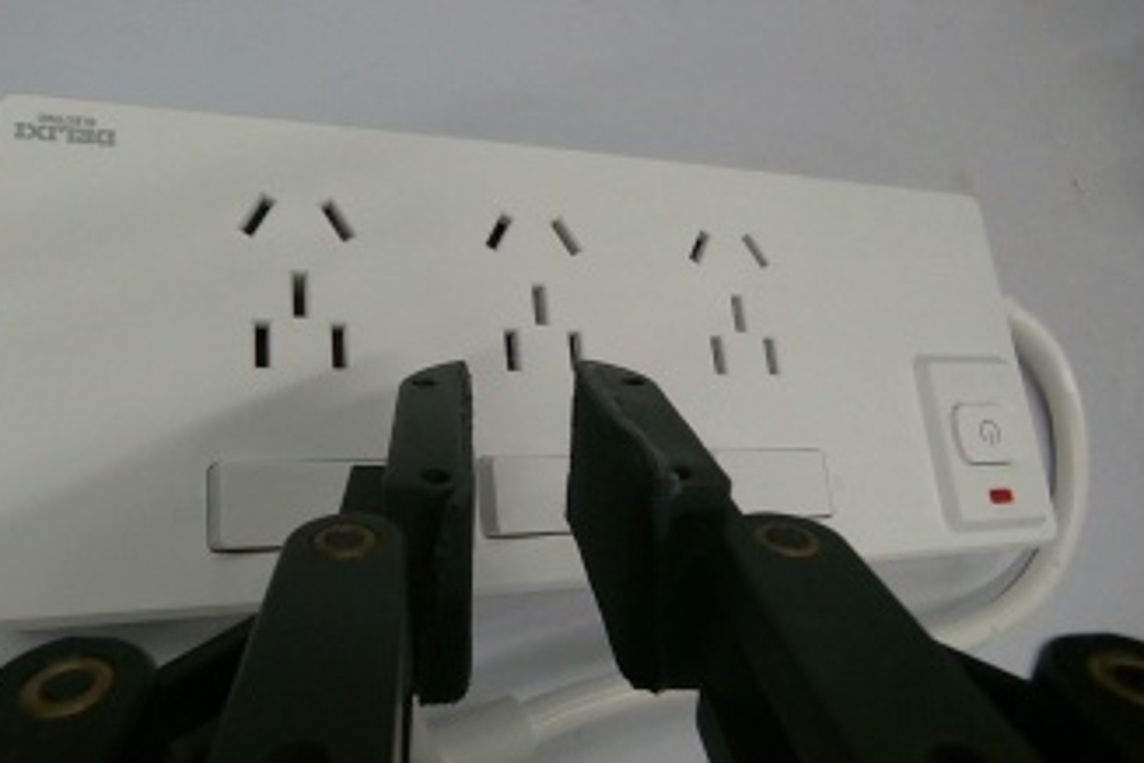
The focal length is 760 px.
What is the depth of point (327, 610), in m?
0.065
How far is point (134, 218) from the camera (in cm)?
12.4
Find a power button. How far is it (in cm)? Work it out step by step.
Pixel: (984, 428)
Edges: (986, 404), (986, 463)
Span in the image = 463 - 404 = 59 px
Physical span ≈ 1.4 cm
Depth = focal length * physical span / span in the image = 760 * 1.4 / 59 = 18.0 cm
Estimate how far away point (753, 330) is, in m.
0.155
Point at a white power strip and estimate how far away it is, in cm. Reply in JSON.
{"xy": [243, 264], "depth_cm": 12.8}
